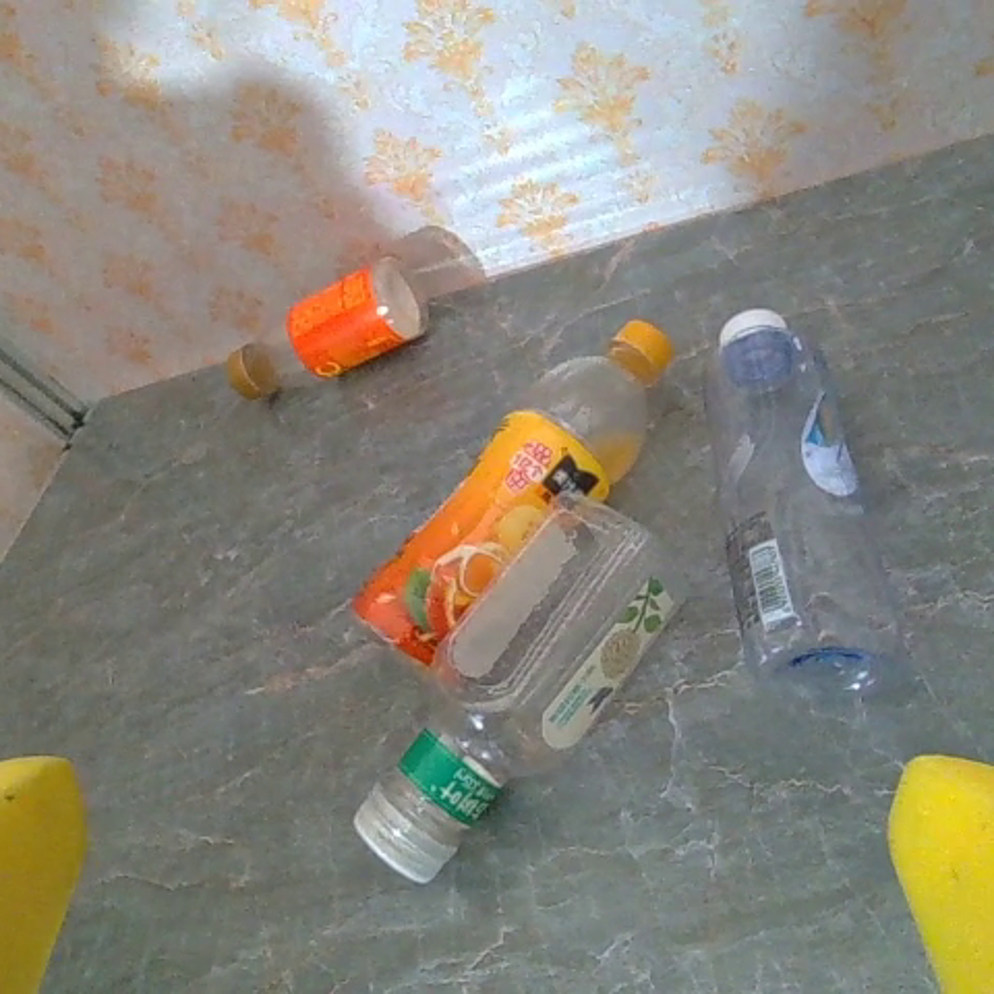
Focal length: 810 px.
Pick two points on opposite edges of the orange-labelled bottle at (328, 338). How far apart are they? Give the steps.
Physical size ≈ 20.0 cm
Edges: (243, 392), (469, 249)
Size in the image = √((469 - 243)² + (392 - 249)²) = 267 px
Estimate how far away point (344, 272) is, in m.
0.624
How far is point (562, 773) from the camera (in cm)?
33.5
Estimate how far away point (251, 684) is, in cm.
45.5
